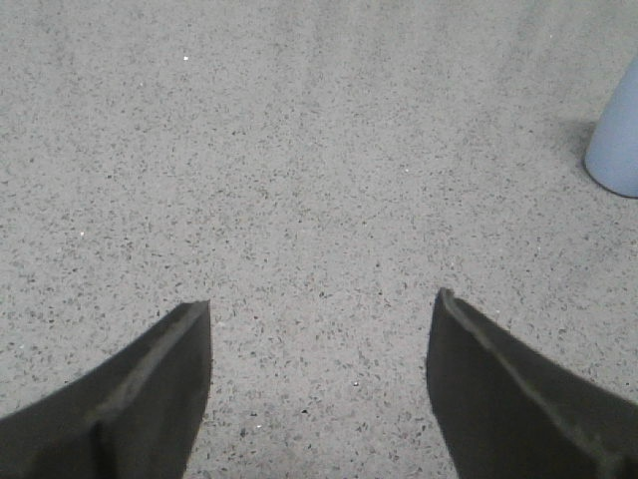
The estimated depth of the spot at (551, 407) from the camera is 7.1 centimetres.
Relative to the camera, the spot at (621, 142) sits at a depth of 34.0 centimetres.
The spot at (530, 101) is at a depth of 43.3 centimetres.
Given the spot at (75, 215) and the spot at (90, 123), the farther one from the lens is the spot at (90, 123).
